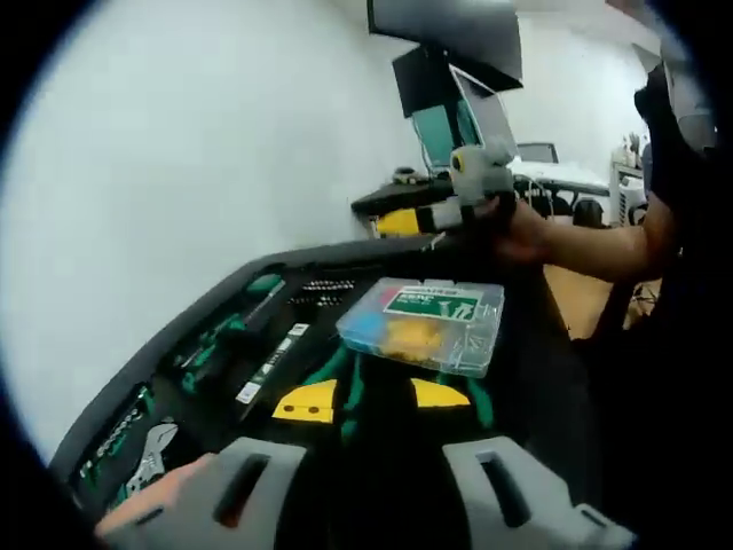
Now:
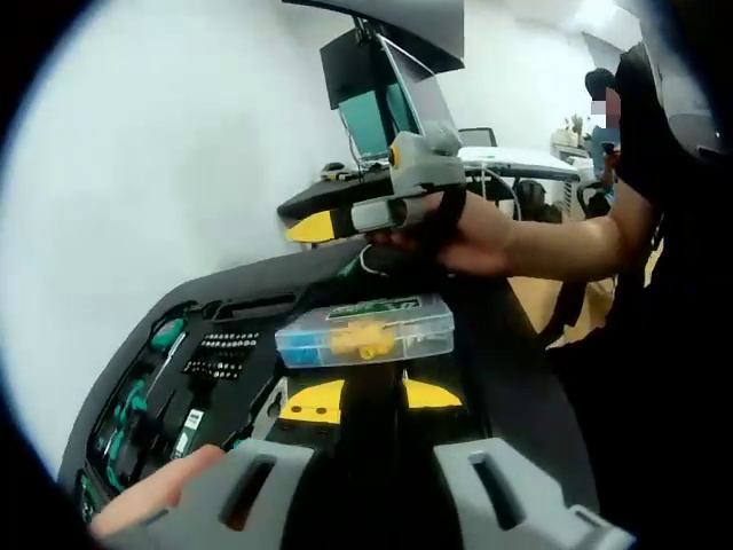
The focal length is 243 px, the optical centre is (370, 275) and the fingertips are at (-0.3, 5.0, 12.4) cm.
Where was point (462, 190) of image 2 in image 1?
[511, 197]
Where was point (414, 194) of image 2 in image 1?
[480, 202]
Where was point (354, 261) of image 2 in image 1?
[427, 246]
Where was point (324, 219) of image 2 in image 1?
[408, 217]
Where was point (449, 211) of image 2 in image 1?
[502, 213]
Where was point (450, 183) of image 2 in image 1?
[503, 191]
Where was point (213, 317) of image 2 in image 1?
[310, 272]
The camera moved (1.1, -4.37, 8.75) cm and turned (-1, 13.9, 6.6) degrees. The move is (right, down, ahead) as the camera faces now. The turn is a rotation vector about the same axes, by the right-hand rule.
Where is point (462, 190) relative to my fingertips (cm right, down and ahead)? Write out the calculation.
Match in image 1: (511, 197)
Lens distortion: too large to triangulate
Estimated depth ≈ 20.5 cm
Right of the camera ≈ 8.5 cm
Down from the camera ≈ -7.9 cm
From the fingertips = (right, down, depth) - fingertips = (8.5, -7.9, 20.5) - (-0.3, 5.0, 12.4) = (8.8, -12.9, 8.1) cm
Would the fingertips close on that exact spot? no
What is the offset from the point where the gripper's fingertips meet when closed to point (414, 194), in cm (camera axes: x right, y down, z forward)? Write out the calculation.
Match in image 1: (480, 202)
Lens distortion: too large to triangulate
Estimated depth ≈ 20.2 cm
Right of the camera ≈ 3.8 cm
Down from the camera ≈ -7.1 cm
From the fingertips = (right, down, depth) - fingertips = (3.8, -7.1, 20.2) - (-0.3, 5.0, 12.4) = (4.1, -12.1, 7.8) cm
Would the fingertips close on that exact spot? no
